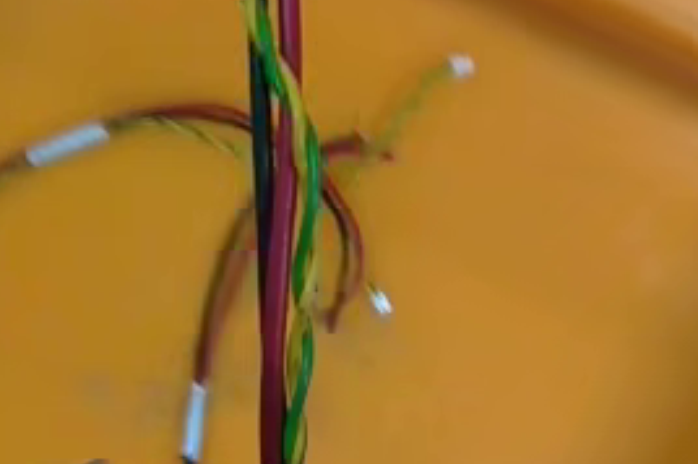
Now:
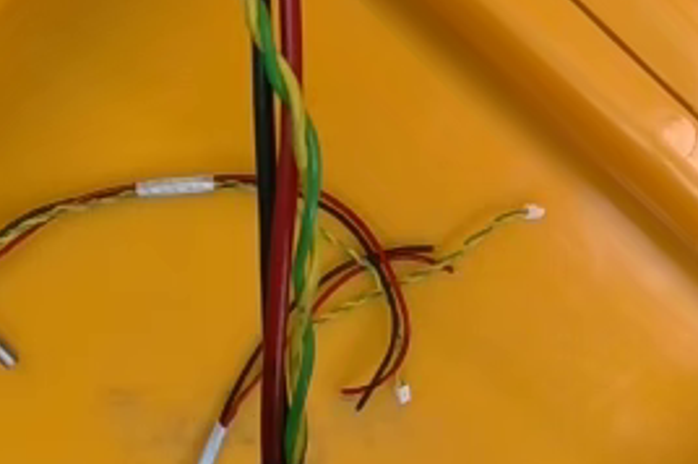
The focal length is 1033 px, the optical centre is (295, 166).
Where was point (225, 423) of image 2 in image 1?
[202, 382]
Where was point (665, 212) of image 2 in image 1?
[607, 24]
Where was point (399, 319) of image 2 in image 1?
[347, 224]
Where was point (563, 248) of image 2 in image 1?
[509, 98]
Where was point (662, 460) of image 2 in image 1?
out of view
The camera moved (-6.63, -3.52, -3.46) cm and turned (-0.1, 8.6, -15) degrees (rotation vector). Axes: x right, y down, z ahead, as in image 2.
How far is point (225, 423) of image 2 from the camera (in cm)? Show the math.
In image 1: (202, 382)
Lens distortion: small
With the camera's turn undone = (202, 382) rotated by (0.1, -8.6, 15) degrees = (-11, 333)
Shift in x = -11 - 225 = -236 px
Pixels from centre = -11 - 295 = -306 px
Depth = (focal length * move right - pixels from centre * move ahead) / shift = (1033 * (-6.63) - (-306) * (-3.46)) / (-236) = (-6848.79 - 1058.76) / (-236) = -7907.55 / (-236) = 33.5 cm
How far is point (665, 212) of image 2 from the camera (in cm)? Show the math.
In image 1: (607, 24)
Lens distortion: small
With the camera's turn undone = (607, 24) rotated by (0.1, -8.6, 15) degrees = (471, 90)
Shift in x = 471 - 665 = -194 px
Pixels from centre = 471 - 295 = 176 px
Depth = (focal length * move right - pixels from centre * move ahead) / shift = (1033 * (-6.63) - 176 * (-3.46)) / (-194) = (-6848.79 - (-608.96)) / (-194) = -6239.83 / (-194) = 32.2 cm
